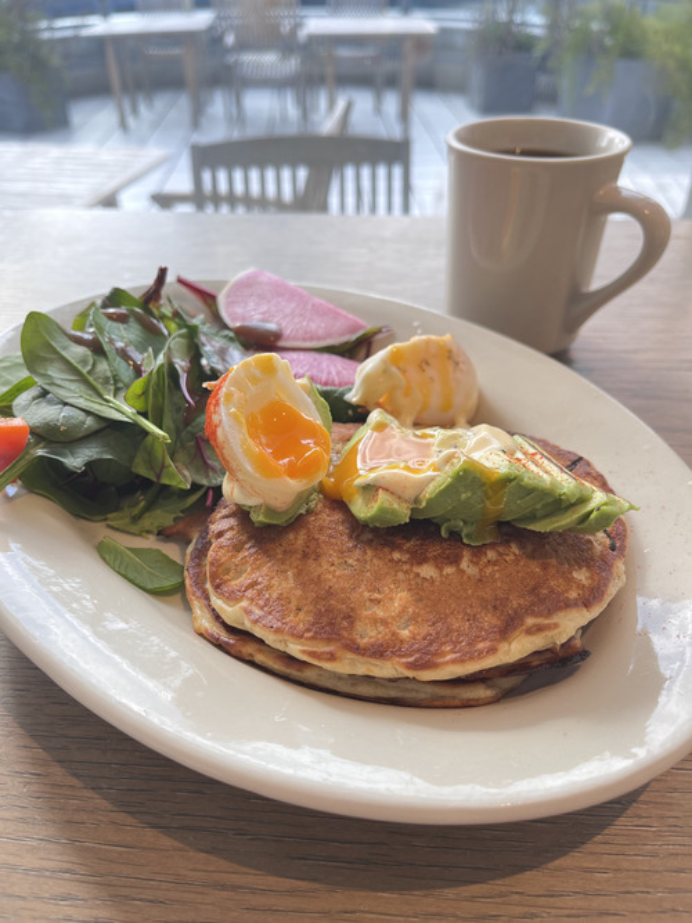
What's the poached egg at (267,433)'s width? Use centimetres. 4.8 centimetres
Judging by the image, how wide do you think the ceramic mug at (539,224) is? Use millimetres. 97 millimetres
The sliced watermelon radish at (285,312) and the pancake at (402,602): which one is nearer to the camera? The pancake
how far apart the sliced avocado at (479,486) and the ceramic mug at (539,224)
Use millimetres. 195 millimetres
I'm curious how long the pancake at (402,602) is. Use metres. 0.121 metres
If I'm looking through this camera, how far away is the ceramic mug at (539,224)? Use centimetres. 46.1 centimetres
